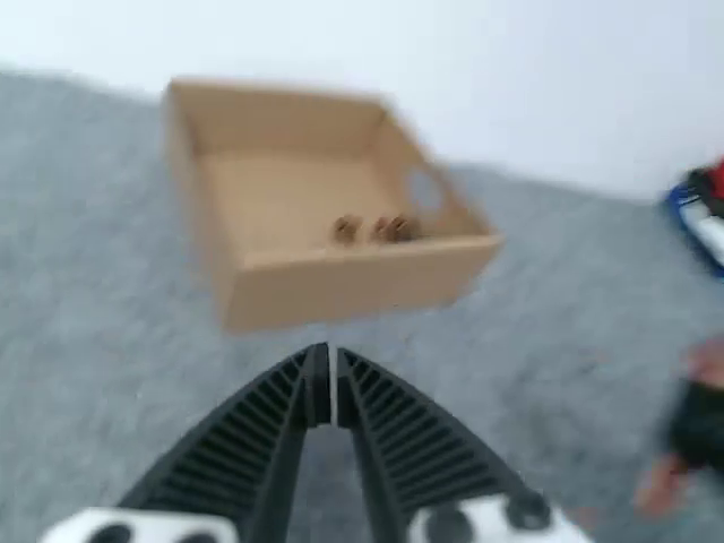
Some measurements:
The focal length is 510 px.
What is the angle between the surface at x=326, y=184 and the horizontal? 0°
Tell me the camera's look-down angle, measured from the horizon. 41°
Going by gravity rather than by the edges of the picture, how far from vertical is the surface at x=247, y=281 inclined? 3°
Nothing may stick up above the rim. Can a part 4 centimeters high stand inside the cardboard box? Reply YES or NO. YES
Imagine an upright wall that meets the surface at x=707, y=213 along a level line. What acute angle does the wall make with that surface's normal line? 72°
